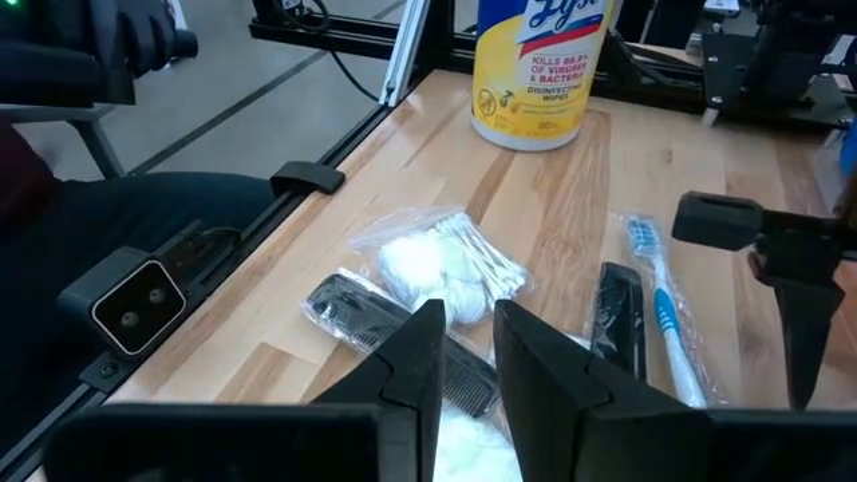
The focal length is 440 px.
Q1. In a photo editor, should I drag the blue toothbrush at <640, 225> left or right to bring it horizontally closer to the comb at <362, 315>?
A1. left

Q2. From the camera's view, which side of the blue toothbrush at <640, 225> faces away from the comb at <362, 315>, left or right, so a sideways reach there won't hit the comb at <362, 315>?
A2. right

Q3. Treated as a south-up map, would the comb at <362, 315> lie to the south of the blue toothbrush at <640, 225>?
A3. no

